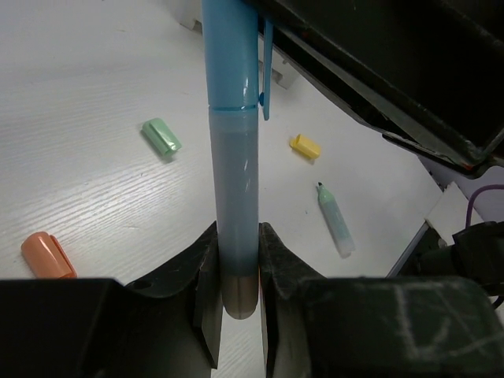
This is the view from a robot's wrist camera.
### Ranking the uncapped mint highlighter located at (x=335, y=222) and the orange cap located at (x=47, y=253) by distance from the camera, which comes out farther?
the uncapped mint highlighter

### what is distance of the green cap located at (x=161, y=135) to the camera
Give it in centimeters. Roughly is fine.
32cm

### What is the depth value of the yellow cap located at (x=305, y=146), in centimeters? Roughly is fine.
43cm

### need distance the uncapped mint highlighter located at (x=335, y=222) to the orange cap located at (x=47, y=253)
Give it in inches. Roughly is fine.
13in

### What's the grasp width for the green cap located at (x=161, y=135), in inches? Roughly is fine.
1in

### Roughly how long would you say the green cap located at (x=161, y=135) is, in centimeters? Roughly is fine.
4cm

